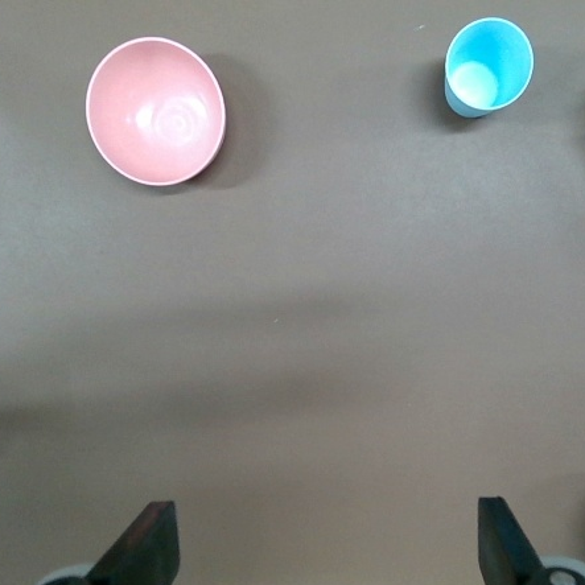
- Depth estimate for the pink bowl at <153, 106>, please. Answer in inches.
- Looks like 21 in.
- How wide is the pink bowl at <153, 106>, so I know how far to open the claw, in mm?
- 132 mm or so.
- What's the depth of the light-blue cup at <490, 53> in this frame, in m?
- Estimated at 0.49 m.
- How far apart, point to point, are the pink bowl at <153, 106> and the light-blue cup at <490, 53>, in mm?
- ~343 mm
